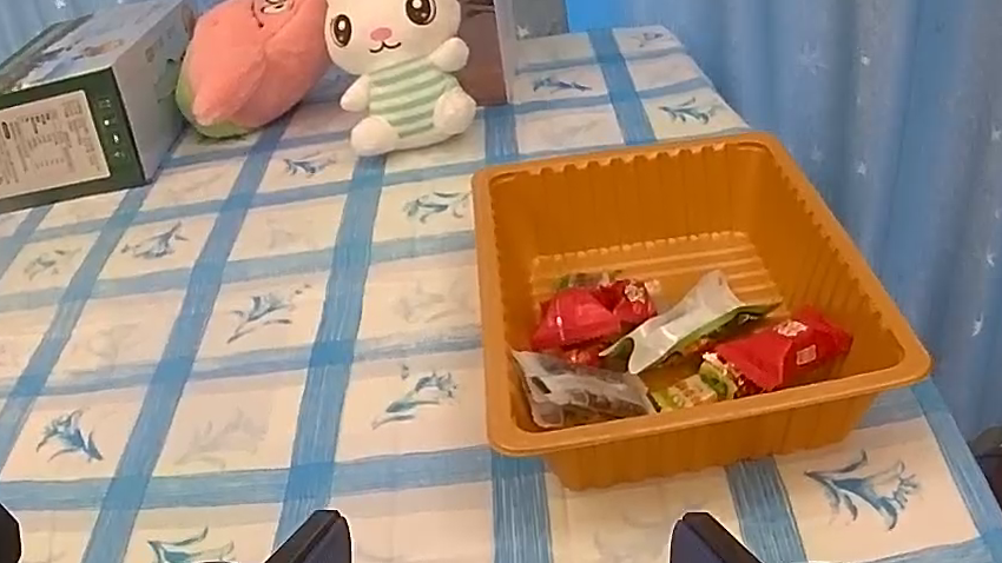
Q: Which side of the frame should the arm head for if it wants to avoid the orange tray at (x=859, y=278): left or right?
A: left
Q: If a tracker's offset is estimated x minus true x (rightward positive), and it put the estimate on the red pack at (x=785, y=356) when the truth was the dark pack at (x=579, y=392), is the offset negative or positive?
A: positive
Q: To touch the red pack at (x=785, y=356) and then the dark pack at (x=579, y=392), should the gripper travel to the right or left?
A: left
